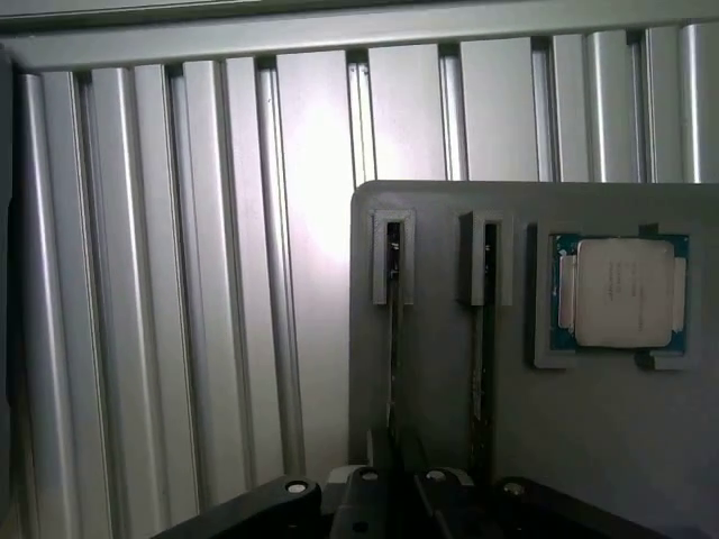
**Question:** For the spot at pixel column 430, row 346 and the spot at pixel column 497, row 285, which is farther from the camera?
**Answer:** the spot at pixel column 430, row 346

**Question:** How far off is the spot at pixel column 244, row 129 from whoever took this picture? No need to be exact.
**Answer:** 0.19 m

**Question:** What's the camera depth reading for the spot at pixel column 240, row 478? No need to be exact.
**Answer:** 0.20 m

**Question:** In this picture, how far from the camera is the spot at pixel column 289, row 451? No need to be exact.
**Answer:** 0.20 m

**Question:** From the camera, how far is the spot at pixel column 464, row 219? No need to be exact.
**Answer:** 0.17 m

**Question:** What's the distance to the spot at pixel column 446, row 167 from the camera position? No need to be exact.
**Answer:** 0.19 m

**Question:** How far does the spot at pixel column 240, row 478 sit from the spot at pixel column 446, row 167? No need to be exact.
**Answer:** 0.16 m

